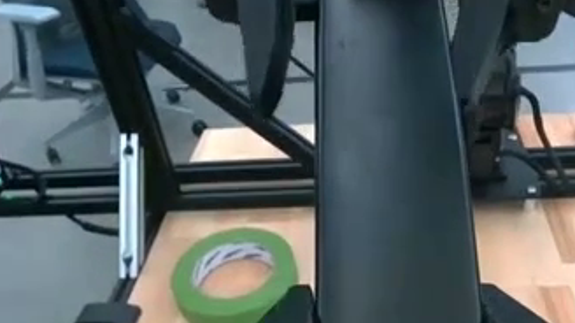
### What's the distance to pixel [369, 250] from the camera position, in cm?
9.4 centimetres

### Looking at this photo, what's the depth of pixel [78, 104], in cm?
283.5 centimetres

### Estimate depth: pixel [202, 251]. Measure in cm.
58.2 centimetres

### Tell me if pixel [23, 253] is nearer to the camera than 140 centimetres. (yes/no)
no

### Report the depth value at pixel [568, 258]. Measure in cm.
53.1 centimetres

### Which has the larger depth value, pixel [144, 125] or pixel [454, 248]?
pixel [144, 125]

